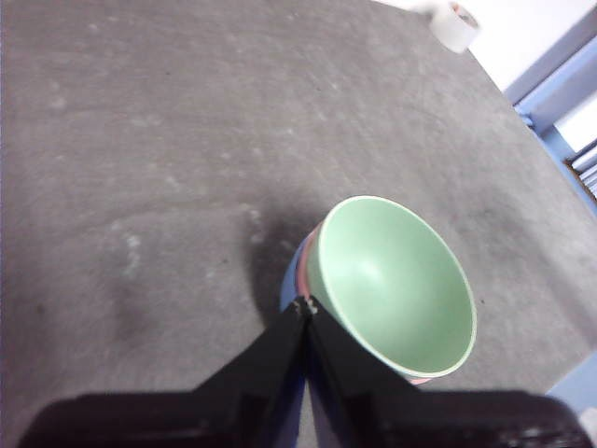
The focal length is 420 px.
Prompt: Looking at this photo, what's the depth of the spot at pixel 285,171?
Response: Its depth is about 50.0 cm.

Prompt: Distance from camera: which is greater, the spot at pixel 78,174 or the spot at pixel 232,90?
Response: The spot at pixel 232,90 sits farther back.

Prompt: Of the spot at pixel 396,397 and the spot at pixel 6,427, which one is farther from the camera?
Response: That's the spot at pixel 6,427.

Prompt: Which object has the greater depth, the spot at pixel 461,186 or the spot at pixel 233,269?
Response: The spot at pixel 461,186 is farther.

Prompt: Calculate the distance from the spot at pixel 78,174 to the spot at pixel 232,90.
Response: Approximately 23.0 cm.

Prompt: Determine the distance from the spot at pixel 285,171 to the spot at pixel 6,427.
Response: approx 34.6 cm

